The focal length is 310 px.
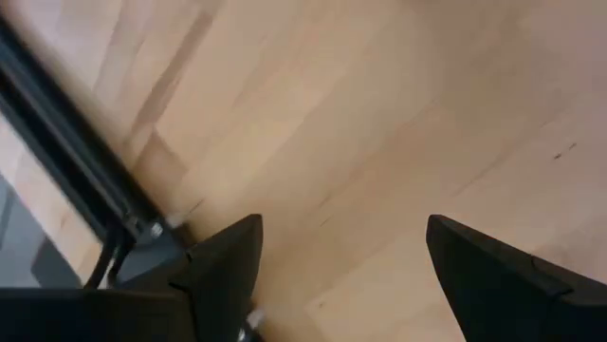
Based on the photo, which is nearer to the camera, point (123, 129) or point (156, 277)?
point (156, 277)

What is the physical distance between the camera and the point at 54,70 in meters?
0.290

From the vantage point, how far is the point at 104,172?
0.273m

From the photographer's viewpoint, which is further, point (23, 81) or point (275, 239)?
point (23, 81)

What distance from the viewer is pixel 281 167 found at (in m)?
0.209

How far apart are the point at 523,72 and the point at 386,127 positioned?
0.068m

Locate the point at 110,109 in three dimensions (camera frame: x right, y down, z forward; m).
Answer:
(-0.174, -0.057, 0.270)

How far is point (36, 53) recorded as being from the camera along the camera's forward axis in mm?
295

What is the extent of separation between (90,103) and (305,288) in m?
0.253

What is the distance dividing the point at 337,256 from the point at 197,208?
12.2cm

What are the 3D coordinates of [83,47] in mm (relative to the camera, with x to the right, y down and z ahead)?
(-195, -111, 266)

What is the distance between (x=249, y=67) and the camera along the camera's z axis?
20.3 centimetres

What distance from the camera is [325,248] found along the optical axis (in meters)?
0.208

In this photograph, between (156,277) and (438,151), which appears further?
(438,151)

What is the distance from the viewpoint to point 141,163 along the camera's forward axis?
0.269m

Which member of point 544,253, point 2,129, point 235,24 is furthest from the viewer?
point 2,129

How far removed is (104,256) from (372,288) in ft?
0.794

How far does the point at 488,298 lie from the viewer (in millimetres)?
72

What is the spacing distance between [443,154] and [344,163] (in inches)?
2.21

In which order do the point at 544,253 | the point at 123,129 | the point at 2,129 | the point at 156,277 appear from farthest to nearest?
the point at 2,129 → the point at 123,129 → the point at 544,253 → the point at 156,277

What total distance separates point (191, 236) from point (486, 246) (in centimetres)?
23.8

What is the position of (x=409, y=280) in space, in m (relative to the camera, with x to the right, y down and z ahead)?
(0.063, 0.066, 0.187)

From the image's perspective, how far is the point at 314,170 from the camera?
0.654ft
